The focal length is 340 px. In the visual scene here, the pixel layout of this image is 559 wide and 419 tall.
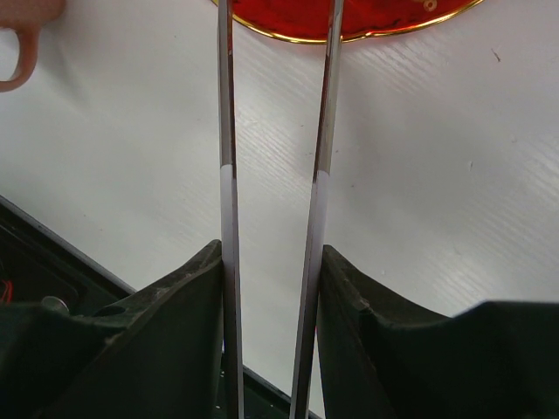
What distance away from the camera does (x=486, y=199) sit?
0.216m

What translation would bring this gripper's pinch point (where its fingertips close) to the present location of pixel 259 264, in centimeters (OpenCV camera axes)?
(-1.1, 2.7, 12.0)

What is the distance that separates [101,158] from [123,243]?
0.073m

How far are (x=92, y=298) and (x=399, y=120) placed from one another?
30.2 cm

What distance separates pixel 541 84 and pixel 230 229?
0.690 feet

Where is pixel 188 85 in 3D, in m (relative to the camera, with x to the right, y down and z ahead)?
(-0.060, -0.082, 0.230)

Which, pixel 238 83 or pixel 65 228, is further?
pixel 65 228

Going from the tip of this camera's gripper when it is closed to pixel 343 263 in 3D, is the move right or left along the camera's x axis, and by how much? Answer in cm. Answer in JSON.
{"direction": "right", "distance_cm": 2.4}

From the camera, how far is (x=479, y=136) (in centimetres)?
20.4

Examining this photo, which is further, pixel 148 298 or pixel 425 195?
pixel 425 195

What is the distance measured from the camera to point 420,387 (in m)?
0.035

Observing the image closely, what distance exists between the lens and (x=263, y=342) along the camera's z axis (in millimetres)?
297

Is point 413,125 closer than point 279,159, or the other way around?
point 413,125

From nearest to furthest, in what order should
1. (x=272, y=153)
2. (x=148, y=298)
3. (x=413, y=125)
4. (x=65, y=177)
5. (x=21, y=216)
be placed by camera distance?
(x=148, y=298) → (x=413, y=125) → (x=272, y=153) → (x=65, y=177) → (x=21, y=216)

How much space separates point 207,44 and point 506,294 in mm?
262

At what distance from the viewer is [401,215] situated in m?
0.231

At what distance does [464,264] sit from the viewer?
0.234 metres

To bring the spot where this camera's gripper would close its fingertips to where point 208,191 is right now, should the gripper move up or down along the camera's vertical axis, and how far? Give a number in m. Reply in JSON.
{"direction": "up", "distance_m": 0.030}

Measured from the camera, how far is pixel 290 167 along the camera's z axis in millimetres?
235

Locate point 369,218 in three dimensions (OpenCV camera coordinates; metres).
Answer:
(0.064, 0.008, 0.237)

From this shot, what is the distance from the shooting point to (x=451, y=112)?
20.3cm

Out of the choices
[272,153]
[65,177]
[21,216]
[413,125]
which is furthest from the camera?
[21,216]

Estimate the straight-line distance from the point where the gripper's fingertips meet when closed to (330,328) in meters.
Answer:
0.084

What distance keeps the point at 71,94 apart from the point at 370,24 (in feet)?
0.702

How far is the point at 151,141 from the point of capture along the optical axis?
25.0 cm

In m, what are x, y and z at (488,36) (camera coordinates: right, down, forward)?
(0.116, -0.093, 0.185)
